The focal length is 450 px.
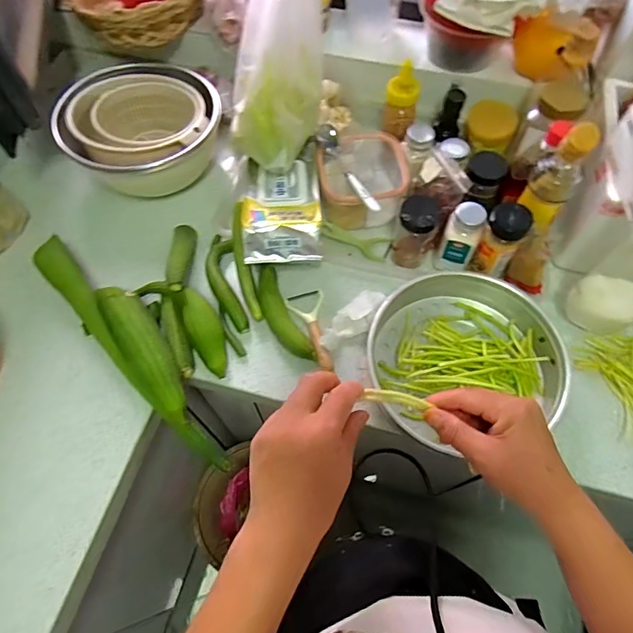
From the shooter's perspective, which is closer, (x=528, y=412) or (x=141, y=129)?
(x=528, y=412)

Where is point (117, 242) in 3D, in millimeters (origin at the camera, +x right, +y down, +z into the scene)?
(-324, -120, 731)

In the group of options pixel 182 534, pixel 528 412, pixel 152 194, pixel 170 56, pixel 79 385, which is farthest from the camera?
pixel 182 534

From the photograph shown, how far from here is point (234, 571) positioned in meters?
0.298

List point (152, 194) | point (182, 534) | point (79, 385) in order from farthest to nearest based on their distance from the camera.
point (182, 534) > point (152, 194) > point (79, 385)

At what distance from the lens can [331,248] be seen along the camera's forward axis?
73.7cm

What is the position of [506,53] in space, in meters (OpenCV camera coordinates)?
(0.337, -0.466, 0.796)

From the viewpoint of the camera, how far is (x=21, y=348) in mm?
664

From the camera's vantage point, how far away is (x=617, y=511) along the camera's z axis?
57.7cm

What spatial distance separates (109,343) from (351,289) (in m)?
0.360

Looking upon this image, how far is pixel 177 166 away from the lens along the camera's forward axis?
0.721 meters

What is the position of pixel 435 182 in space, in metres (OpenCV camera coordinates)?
(0.179, -0.201, 0.676)

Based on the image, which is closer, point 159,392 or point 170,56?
point 159,392

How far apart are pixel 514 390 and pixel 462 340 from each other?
9.5 cm

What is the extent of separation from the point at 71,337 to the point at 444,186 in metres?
0.588

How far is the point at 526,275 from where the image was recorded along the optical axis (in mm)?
666

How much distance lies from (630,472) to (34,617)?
73.6 cm

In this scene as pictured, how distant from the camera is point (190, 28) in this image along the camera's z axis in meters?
0.849

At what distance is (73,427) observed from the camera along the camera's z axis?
0.603 meters

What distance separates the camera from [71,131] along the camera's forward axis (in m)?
0.687

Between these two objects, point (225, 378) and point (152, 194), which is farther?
point (152, 194)

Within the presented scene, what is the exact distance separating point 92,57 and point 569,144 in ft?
3.064

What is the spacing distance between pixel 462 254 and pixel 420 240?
6.4 centimetres
